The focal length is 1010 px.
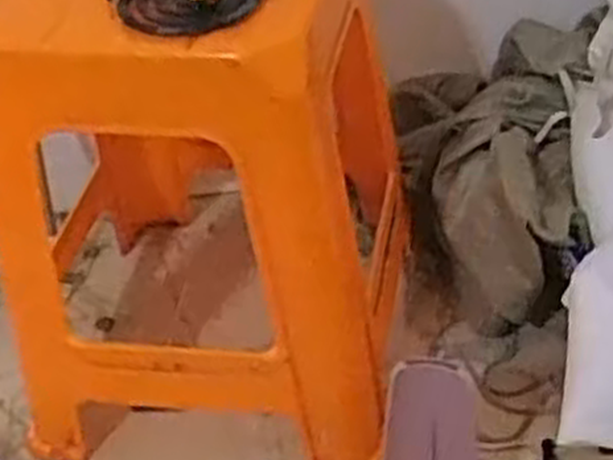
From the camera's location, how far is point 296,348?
967mm

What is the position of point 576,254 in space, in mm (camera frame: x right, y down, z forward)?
(307, 28, 1132)

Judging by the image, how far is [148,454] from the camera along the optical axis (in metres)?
1.113

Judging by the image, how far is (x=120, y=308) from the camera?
1.312m

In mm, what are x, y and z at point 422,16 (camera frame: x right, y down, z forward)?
(179, -332, 1557)

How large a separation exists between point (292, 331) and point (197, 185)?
497 millimetres

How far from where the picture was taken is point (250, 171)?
0.847m

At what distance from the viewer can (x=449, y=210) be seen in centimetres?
112.8

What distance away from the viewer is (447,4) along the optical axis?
1.539 m

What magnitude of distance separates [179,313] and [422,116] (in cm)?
42.6

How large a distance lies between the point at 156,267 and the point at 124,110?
0.621m

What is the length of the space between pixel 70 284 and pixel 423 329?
46.3 centimetres

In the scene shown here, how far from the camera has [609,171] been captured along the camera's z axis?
1.191 metres

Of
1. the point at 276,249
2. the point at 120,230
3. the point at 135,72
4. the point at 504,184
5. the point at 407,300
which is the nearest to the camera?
the point at 135,72

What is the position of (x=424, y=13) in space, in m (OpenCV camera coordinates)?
(0.183, -0.335, 1.550)

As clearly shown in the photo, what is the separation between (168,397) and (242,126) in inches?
13.10

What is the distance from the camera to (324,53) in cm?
108.6

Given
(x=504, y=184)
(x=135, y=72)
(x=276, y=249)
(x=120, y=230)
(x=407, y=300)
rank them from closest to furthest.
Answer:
1. (x=135, y=72)
2. (x=276, y=249)
3. (x=504, y=184)
4. (x=407, y=300)
5. (x=120, y=230)

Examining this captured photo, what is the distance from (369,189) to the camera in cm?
132.2

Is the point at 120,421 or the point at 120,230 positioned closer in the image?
the point at 120,421

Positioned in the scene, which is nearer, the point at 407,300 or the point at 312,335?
the point at 312,335

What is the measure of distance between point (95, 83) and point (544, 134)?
0.637m

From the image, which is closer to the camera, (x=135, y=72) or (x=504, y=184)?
(x=135, y=72)
